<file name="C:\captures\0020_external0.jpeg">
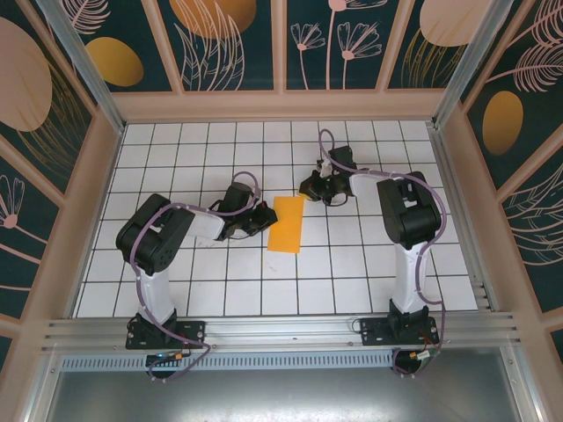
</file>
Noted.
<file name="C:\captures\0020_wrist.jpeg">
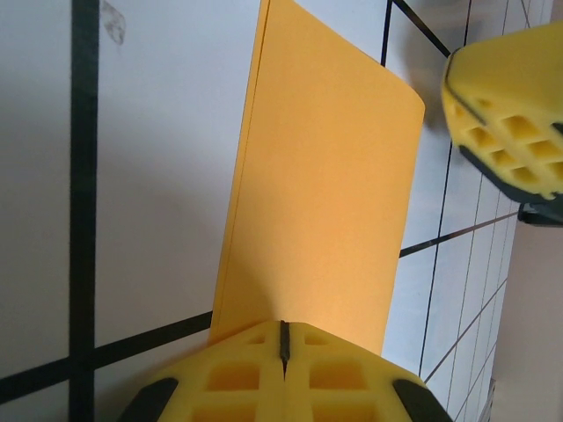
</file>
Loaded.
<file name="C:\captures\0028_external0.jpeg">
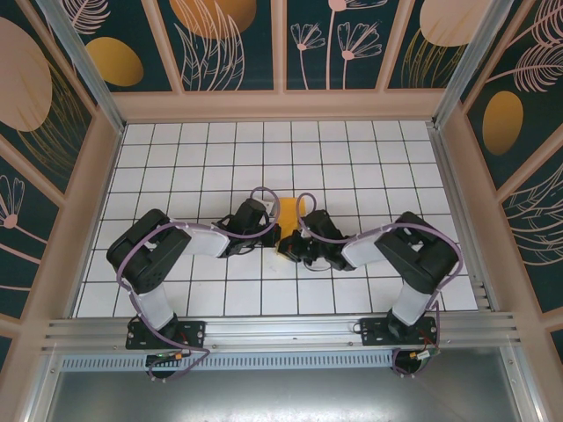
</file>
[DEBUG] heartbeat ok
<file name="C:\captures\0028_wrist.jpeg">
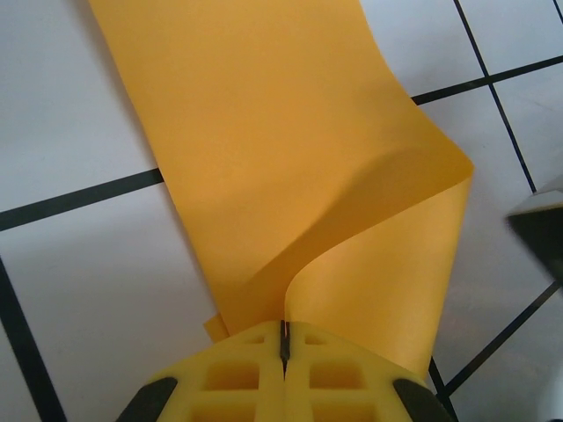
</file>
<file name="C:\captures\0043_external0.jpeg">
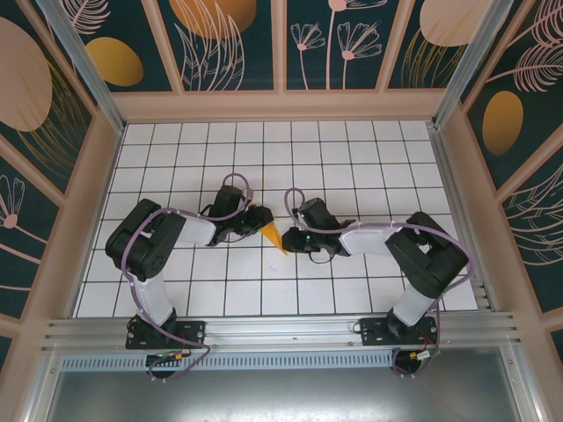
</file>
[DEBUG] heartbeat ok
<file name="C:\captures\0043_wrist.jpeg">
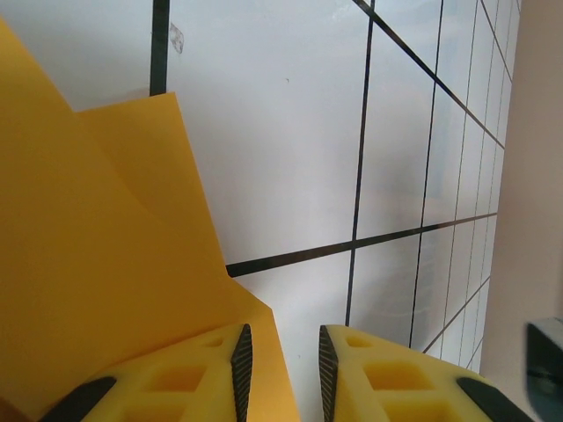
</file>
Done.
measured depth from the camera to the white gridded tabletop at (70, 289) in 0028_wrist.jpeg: 8 centimetres
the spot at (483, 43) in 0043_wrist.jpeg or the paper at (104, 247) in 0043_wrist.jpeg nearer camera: the paper at (104, 247) in 0043_wrist.jpeg
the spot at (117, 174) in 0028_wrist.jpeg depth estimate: 9 centimetres
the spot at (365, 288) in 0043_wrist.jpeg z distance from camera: 17 centimetres
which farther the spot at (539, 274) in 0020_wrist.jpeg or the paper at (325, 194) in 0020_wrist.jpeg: the spot at (539, 274) in 0020_wrist.jpeg
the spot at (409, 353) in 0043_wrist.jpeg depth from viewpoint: 7 centimetres
